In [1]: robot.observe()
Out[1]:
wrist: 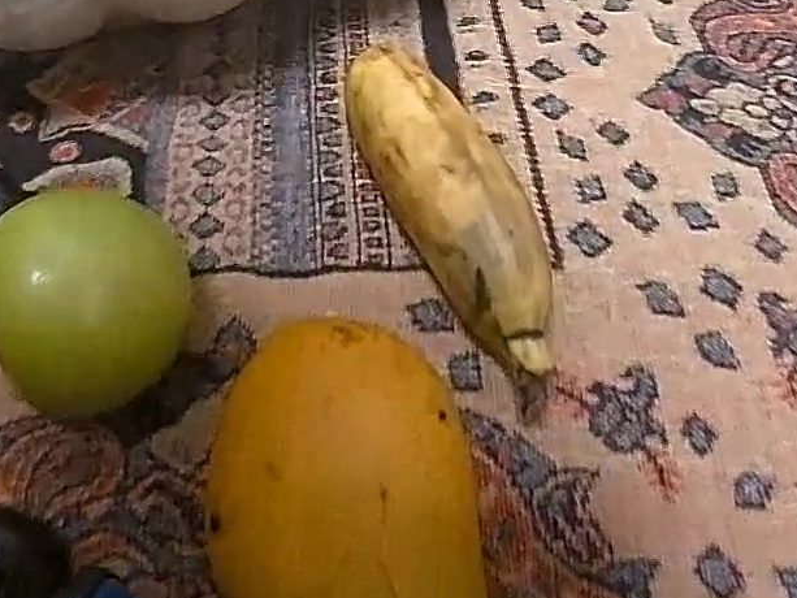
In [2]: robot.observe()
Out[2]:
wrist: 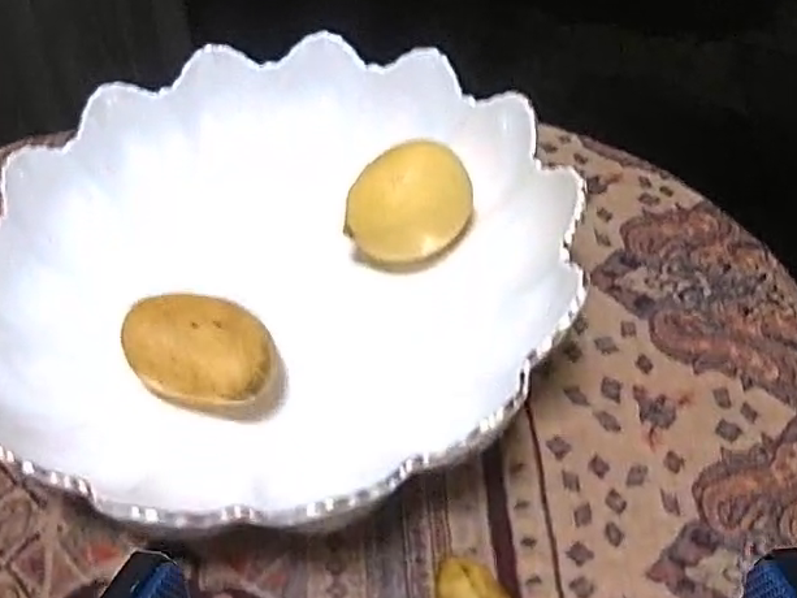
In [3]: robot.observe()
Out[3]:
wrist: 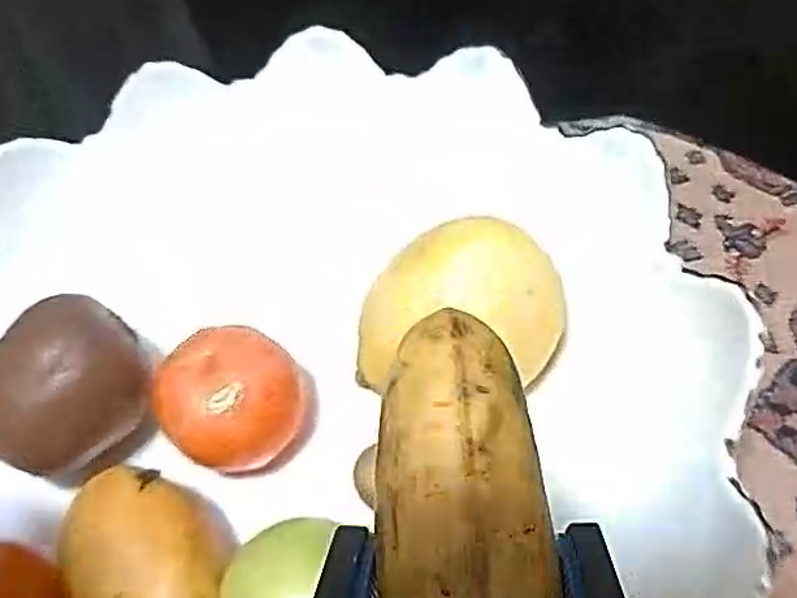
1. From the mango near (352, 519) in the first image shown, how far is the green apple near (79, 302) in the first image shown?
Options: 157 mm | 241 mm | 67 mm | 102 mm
67 mm
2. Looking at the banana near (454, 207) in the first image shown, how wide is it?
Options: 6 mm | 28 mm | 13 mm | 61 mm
28 mm
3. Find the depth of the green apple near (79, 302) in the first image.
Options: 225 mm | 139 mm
139 mm
